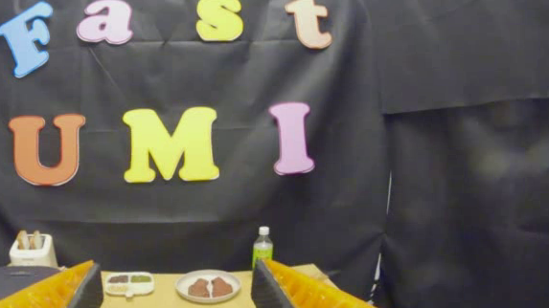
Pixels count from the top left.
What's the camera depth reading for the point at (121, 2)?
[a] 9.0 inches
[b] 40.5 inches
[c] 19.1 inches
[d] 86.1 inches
b
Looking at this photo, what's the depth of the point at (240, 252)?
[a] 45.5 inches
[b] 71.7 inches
a
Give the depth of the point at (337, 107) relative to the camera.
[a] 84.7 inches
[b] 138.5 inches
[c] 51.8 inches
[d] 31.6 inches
c
